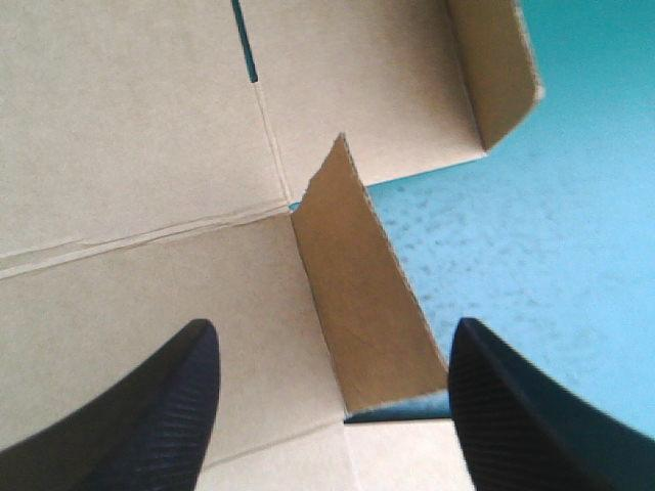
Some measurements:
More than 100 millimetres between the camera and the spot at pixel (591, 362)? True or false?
true
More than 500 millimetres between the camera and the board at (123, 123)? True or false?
false
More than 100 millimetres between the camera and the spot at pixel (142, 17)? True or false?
true
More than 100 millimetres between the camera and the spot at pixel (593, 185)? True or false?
true
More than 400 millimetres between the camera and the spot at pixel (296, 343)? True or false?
false
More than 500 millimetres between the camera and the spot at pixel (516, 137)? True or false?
false
